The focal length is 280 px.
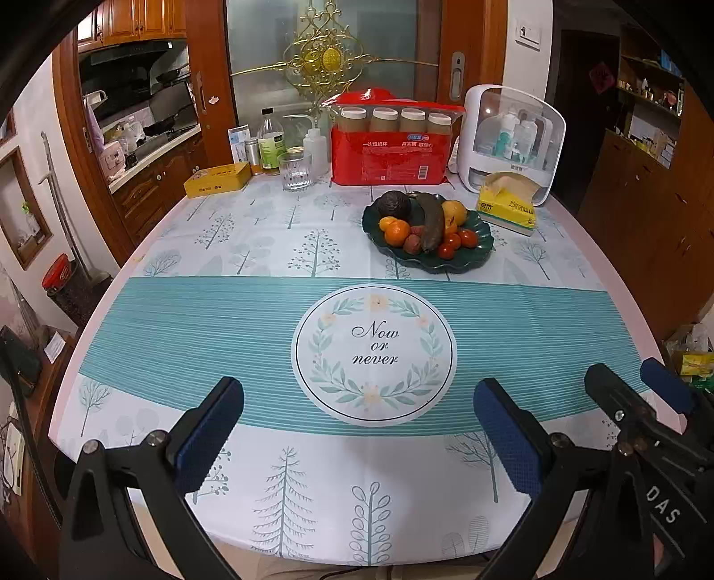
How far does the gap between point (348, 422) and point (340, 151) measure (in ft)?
1.778

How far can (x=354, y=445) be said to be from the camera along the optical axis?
0.252m

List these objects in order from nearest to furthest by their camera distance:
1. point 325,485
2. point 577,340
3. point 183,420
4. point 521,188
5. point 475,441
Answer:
point 183,420 < point 325,485 < point 475,441 < point 577,340 < point 521,188

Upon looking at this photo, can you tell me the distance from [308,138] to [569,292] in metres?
0.695

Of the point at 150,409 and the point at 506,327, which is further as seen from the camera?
the point at 506,327

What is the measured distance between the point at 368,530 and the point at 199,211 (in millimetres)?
710

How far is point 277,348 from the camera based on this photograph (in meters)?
0.330

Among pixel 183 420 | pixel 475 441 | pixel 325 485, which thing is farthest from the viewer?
pixel 475 441

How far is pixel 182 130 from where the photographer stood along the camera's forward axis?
4.947 ft

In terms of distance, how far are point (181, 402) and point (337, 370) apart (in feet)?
0.660

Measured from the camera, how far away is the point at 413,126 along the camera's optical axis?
51.3 cm

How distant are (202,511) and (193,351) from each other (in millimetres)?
210

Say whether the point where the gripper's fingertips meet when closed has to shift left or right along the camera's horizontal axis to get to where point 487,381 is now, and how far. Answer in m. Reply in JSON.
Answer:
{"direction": "right", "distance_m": 0.054}

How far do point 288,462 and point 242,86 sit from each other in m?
0.910

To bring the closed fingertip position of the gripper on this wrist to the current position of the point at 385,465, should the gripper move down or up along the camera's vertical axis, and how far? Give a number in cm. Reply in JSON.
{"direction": "down", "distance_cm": 12.7}

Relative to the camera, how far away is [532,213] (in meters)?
0.472

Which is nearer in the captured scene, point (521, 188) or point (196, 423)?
point (196, 423)

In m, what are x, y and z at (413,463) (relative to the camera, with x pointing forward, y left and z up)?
(0.238, -0.058, -0.162)

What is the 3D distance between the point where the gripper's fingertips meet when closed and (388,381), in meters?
0.182

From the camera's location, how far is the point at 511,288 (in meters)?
0.397

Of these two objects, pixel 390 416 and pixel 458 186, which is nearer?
pixel 390 416

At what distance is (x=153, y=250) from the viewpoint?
1.583ft

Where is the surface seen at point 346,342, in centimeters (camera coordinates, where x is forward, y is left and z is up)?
(33.6, 1.1, -4.9)

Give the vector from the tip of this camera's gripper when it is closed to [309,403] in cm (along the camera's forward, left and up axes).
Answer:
(15.3, 5.1, -7.5)

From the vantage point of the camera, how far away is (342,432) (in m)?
0.262

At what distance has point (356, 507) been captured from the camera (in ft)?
0.681

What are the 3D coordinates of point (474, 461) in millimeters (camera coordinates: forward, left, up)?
(233, -125, -166)
